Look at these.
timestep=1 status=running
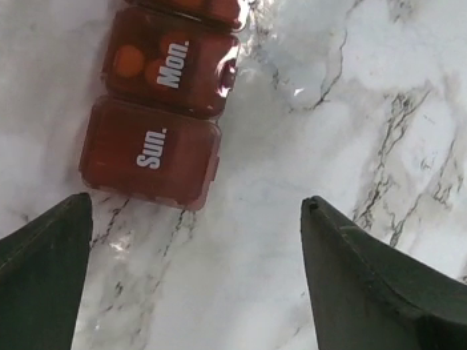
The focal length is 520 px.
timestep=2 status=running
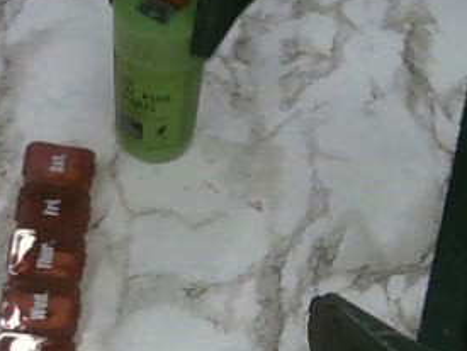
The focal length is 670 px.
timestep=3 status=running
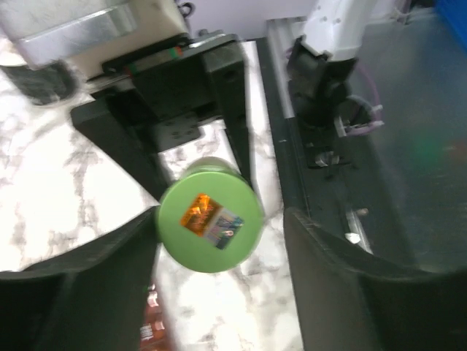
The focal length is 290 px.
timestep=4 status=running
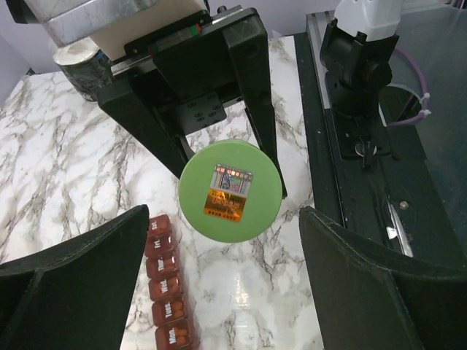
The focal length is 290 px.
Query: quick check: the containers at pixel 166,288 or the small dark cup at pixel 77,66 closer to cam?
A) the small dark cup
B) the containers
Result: B
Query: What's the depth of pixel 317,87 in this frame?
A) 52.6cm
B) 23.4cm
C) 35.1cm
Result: A
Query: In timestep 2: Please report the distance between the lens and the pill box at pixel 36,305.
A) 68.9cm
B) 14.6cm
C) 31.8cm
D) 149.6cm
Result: C
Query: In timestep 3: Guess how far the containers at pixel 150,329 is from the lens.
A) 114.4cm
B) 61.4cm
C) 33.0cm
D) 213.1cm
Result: C
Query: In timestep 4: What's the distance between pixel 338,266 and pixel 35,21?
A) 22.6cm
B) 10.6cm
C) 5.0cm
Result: A
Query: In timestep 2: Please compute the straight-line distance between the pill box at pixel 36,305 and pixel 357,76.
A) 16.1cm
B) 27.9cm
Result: B
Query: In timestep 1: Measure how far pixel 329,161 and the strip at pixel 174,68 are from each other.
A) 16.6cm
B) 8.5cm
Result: B
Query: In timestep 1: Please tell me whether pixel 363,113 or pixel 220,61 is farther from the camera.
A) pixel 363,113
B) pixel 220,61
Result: A
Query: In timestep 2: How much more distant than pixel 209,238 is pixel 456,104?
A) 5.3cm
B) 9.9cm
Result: B
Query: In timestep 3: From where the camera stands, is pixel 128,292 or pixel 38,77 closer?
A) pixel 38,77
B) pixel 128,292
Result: B
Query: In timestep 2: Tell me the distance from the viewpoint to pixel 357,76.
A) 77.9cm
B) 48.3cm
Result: B
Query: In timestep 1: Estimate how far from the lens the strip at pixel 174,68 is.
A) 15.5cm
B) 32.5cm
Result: A
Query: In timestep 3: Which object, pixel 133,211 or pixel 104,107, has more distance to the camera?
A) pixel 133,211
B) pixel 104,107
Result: A
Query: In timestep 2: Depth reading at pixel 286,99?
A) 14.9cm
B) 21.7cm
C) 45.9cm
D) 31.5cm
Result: C
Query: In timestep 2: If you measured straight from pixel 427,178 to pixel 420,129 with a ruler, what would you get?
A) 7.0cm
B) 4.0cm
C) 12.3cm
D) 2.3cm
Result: B
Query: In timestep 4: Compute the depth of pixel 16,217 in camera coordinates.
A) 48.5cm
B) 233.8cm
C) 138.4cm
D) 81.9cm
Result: A
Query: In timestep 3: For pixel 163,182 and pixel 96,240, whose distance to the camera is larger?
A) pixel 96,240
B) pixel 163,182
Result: B
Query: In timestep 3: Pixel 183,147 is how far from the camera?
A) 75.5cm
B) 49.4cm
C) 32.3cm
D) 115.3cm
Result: B
